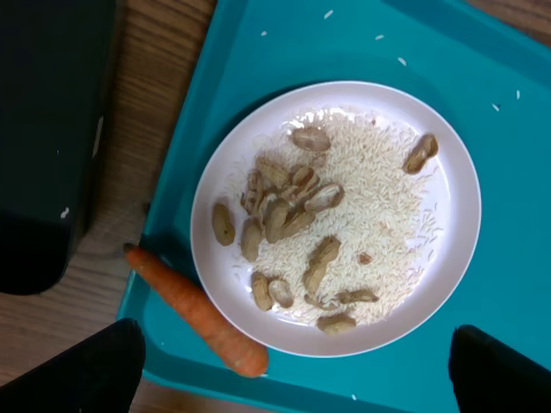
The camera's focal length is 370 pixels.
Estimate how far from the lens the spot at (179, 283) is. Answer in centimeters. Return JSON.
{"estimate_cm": 23.3}
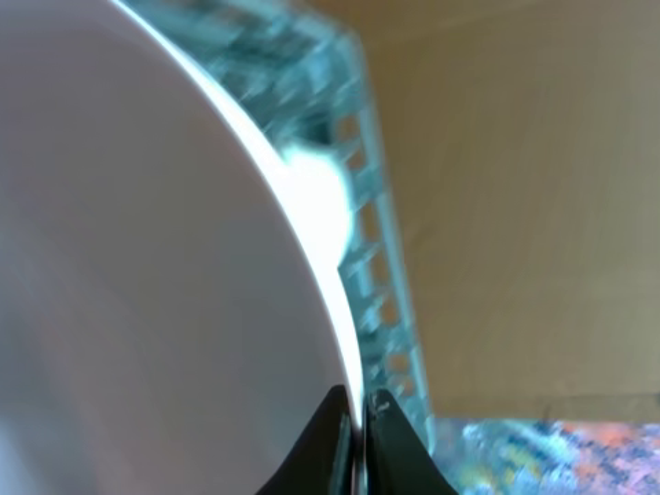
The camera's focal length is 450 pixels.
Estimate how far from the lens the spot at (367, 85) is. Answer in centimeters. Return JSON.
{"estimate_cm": 62.6}
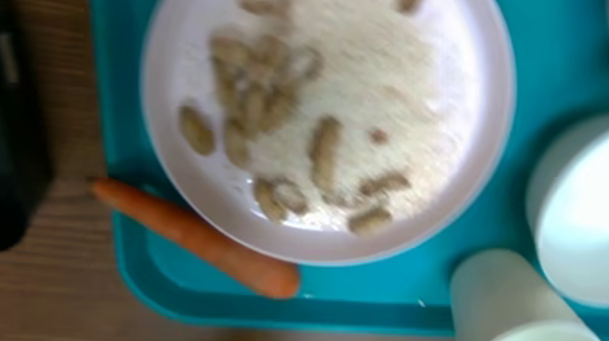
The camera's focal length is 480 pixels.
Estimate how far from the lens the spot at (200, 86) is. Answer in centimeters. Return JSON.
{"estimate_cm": 25.6}
